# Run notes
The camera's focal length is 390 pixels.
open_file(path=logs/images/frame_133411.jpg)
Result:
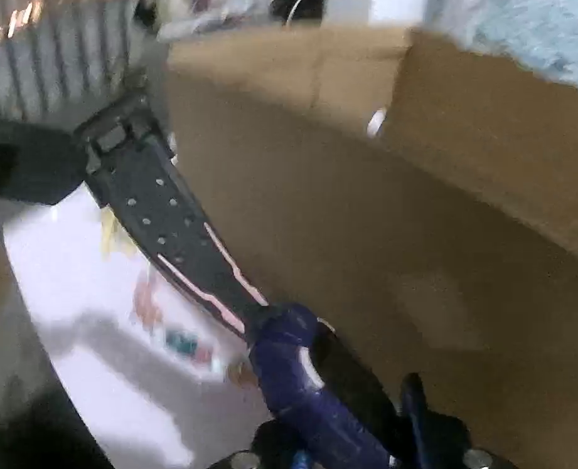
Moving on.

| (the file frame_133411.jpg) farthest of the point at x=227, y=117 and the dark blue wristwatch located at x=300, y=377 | the point at x=227, y=117 |
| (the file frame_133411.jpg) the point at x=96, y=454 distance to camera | 14.4 centimeters |
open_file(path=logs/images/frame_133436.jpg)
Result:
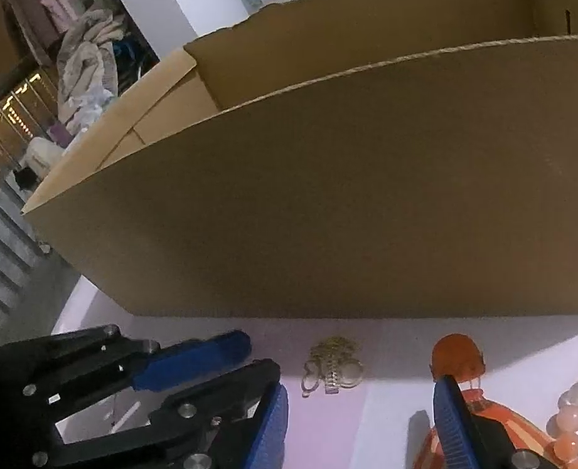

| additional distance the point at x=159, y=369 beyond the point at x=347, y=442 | 2.5 centimeters |
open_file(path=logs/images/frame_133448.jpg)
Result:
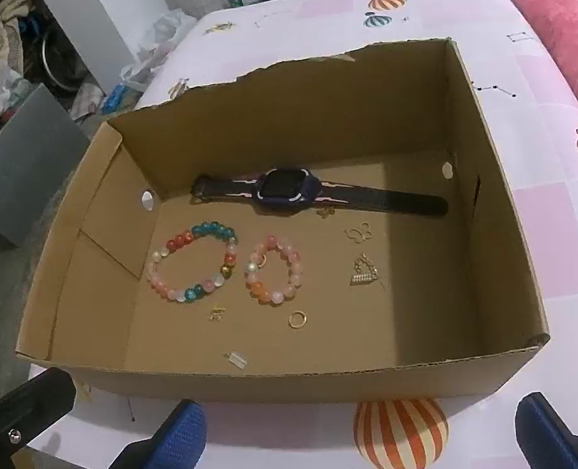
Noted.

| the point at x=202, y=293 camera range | 30.8 centimeters |
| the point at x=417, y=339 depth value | 23.7 centimeters |
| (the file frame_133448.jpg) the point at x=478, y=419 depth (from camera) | 19.5 centimeters |
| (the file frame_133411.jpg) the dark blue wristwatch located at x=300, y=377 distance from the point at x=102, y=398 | 13.3 centimeters |
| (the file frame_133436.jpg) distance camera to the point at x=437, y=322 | 14.8 centimeters |
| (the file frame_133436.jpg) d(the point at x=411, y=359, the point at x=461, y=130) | 9.8 centimeters |
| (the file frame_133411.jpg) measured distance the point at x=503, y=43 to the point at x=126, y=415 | 215.1 centimeters |
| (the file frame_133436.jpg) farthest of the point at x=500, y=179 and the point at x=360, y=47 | the point at x=360, y=47 |
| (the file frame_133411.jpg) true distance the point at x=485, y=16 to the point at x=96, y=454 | 220.8 centimeters |
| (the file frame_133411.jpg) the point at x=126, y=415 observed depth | 15.8 centimeters |
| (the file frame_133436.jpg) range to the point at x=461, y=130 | 8.0 centimeters |
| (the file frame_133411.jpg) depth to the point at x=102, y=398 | 16.4 centimeters |
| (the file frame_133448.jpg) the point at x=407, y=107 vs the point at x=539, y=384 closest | the point at x=539, y=384 |
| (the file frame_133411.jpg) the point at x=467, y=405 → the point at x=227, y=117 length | 16.3 centimeters |
